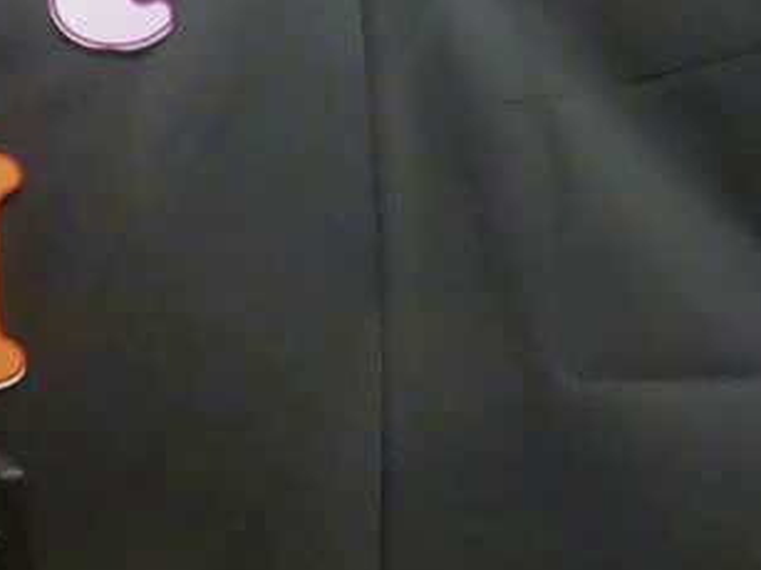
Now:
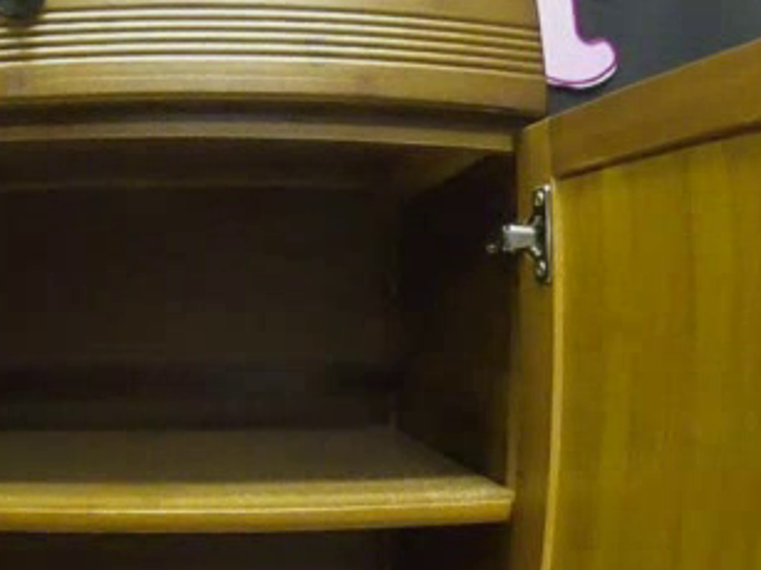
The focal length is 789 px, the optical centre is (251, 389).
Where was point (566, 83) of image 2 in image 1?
[107, 45]
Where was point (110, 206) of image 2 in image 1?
out of view
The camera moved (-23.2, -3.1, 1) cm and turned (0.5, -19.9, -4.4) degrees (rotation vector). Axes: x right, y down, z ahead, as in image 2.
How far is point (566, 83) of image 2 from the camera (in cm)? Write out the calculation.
Match in image 1: (107, 45)
Lens distortion: too large to triangulate
Depth ≈ 86.4 cm
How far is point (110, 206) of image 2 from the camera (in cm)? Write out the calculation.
Match in image 1: out of view, so can't triangulate
Depth ≈ 72.4 cm
